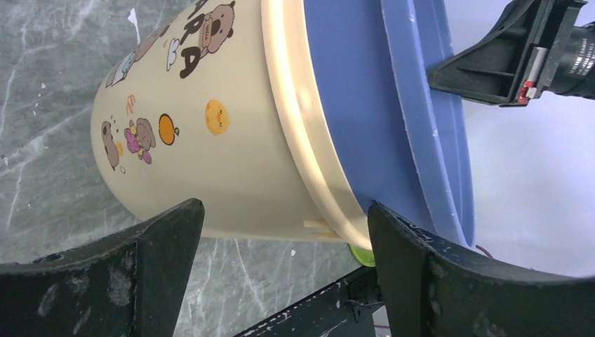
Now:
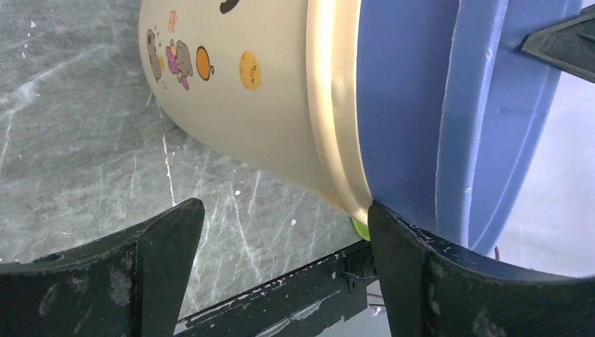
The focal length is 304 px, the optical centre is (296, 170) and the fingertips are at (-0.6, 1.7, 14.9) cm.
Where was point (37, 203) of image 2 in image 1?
[44, 250]
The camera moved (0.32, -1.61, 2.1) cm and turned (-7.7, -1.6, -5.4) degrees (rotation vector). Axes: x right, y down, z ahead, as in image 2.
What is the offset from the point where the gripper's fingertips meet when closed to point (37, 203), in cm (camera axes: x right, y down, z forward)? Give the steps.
Same point in image 1: (44, 250)
Lens distortion: small
Corrected for the turn = (44, 250) rotated by (7.7, 1.6, 5.4) degrees = (59, 184)
Parallax in x = 59 - 37 = 22 px
Pixels from centre = 59 - 296 = -237 px
Depth = (focal length × move right - pixels from centre × move ahead) / parallax = (304 × 0.32 - (-237) × 2.1) / 22 = (97.28 - (-497.7)) / 22 = 594.98 / 22 = 27.0 cm
Right of the camera ≈ -23.4 cm
Down from the camera ≈ 3.0 cm
Offset = (right, down, depth) - fingertips = (-23.4, 3.0, 27.0) - (-0.6, 1.7, 14.9) = (-22.8, 1.3, 12.1) cm
Between the fingers? no
